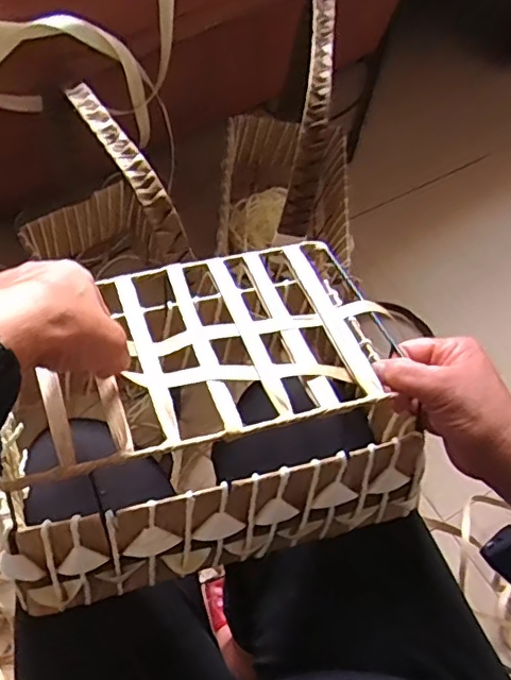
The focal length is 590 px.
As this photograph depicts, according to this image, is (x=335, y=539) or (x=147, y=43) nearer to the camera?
(x=335, y=539)

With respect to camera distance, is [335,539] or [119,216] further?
[119,216]

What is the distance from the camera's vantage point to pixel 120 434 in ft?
1.24

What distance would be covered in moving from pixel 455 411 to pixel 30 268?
285mm

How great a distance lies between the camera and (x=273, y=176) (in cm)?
131.7

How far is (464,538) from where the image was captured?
2.914ft

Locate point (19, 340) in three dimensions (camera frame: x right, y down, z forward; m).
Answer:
(-0.116, 0.001, 0.284)

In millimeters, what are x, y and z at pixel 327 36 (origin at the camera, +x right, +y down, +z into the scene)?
(98, -424, 928)

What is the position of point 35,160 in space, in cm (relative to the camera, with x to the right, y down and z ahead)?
(-40.0, -31.6, 109.6)

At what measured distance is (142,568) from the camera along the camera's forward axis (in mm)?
429

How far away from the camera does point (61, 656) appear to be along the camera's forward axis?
41.7cm

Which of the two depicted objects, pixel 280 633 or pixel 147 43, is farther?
pixel 147 43

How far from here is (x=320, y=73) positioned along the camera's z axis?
892 millimetres

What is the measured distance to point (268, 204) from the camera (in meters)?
1.14

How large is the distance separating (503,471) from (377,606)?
0.525 ft

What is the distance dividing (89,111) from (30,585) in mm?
607

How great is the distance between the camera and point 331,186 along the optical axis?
1237mm

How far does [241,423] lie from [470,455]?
0.521 ft

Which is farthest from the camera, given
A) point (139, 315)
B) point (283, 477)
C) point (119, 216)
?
point (119, 216)

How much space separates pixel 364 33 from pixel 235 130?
0.51 meters

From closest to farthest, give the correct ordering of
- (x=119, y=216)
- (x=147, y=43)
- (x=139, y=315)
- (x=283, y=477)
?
(x=283, y=477), (x=139, y=315), (x=147, y=43), (x=119, y=216)

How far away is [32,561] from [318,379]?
23.8cm

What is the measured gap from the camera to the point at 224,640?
76.0cm
